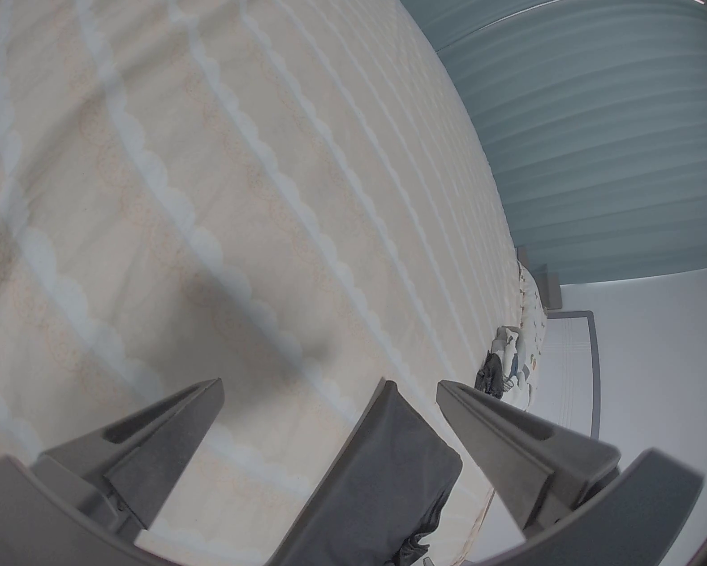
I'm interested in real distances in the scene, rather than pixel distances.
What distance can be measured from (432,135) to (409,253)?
11.67 inches

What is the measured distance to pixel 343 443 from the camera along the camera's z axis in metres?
0.19

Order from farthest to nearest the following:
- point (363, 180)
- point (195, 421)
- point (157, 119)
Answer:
point (363, 180)
point (157, 119)
point (195, 421)

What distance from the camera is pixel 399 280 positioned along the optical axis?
263 millimetres

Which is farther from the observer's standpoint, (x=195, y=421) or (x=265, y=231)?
(x=265, y=231)

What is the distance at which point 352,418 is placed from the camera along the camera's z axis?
0.20 m

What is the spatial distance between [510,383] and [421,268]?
42.7 centimetres

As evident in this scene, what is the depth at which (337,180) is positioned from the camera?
202 millimetres

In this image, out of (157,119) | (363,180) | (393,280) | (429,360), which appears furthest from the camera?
(429,360)

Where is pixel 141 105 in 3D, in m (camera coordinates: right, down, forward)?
(-0.123, -0.106, 0.081)

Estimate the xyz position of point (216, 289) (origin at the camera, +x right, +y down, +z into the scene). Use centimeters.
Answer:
(-7.9, 0.4, 12.2)

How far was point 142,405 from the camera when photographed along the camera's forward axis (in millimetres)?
84

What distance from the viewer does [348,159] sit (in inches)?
8.48

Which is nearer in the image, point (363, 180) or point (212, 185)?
point (212, 185)

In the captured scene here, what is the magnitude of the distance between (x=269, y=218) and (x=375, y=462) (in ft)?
0.80

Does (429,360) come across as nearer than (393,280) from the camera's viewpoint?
No

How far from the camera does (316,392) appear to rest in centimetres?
17.0

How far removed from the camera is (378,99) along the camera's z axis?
273 millimetres

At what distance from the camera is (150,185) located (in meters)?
0.09

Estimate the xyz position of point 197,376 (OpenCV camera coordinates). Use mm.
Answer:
(-86, 54, 109)

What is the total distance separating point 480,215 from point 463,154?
178 mm

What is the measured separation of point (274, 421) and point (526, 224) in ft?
5.67

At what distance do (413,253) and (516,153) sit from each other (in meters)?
1.36
